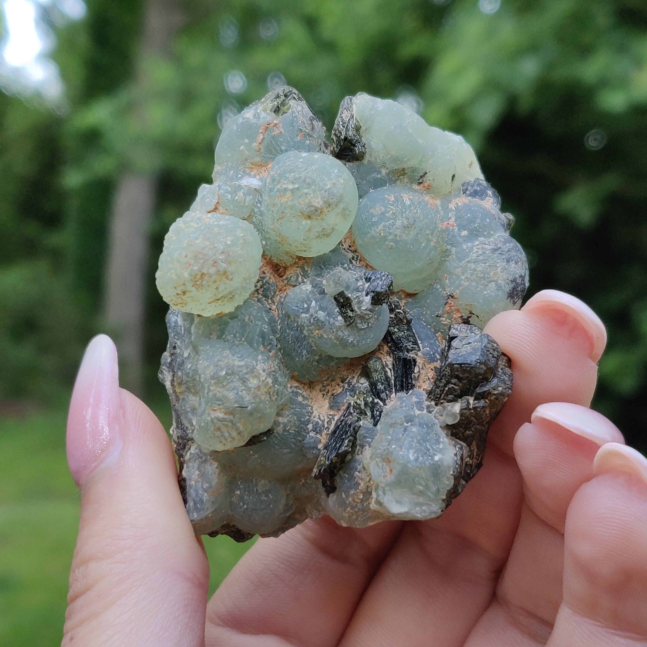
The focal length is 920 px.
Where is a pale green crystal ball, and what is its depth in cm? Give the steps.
Pixel: (305, 205)
Endpoints: (274, 258), (332, 157)
Size in the image = sqrt((332 - 274)^2 + (258 - 157)^2) = 116 px
Actual size: about 1.7 cm
Depth = focal length * actual size / size in the image = 920 * 1.7 / 116 = 13.5 cm
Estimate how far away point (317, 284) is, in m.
0.138
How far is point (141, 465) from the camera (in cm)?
13.9
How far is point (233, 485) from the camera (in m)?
0.144
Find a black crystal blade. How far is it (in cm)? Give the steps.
Pixel: (337, 449)
Endpoints: (323, 489), (352, 405)
Size in the image = sqrt((352 - 323)^2 + (489 - 405)^2) = 89 px
Actual size: about 1.3 cm
Depth = focal length * actual size / size in the image = 920 * 1.3 / 89 = 13.4 cm
